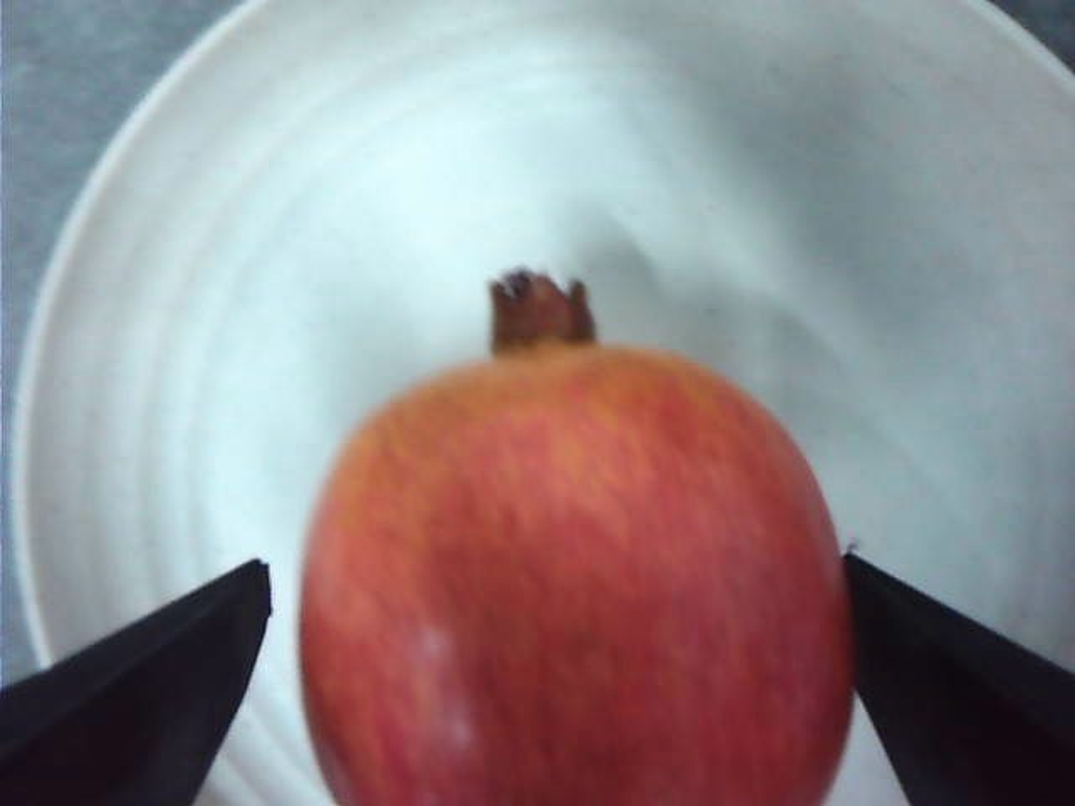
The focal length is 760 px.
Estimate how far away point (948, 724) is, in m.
0.088
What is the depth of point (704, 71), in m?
0.140
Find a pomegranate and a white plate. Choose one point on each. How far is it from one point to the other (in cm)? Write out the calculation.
Pomegranate: pixel (576, 596), depth ~ 7.9 cm
White plate: pixel (815, 197), depth ~ 13.9 cm
Offset in the image plane ~ 7.3 cm
Depth offset = 13.9 - 7.9 = 6.0 cm
Distance = sqrt(offset in the image plane**2 + depth offset**2) = sqrt(7.3**2 + 6.0**2) = 9.4 cm
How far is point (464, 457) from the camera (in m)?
0.086
